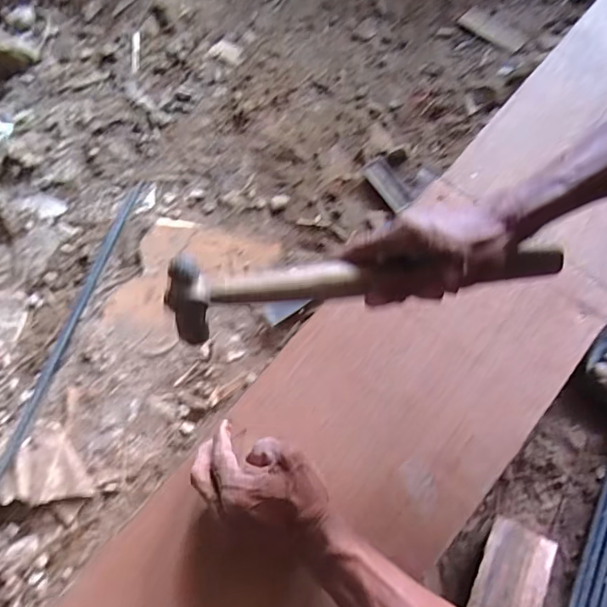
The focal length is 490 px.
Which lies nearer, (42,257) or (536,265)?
(536,265)

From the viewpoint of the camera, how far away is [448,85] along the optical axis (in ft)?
2.363

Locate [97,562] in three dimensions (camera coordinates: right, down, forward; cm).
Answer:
(-19.3, 24.2, 47.9)

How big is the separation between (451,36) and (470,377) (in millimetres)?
551

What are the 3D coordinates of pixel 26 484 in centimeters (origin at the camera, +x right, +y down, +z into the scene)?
(-32.8, 21.4, 60.6)

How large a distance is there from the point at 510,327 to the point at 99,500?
1.681ft

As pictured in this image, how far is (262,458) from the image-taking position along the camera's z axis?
0.445 metres

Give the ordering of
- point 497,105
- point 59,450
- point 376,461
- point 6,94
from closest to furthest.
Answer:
point 376,461, point 59,450, point 497,105, point 6,94

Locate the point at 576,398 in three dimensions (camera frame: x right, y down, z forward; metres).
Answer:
(0.307, 0.107, 0.551)

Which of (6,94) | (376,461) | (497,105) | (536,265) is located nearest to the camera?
(536,265)

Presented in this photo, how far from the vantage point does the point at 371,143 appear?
0.703m

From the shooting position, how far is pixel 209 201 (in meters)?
0.702

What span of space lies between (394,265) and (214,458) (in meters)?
0.234

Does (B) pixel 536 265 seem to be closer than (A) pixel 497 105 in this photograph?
Yes

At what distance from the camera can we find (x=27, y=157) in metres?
0.747

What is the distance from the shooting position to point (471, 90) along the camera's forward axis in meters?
0.708

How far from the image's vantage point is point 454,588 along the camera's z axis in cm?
51.8

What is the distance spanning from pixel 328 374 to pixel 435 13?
618mm

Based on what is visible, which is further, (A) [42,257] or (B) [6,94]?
(B) [6,94]

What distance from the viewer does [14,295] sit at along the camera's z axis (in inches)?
27.14

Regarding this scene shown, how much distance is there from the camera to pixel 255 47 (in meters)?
0.786

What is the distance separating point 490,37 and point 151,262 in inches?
23.77

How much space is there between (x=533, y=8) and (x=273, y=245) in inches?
21.51
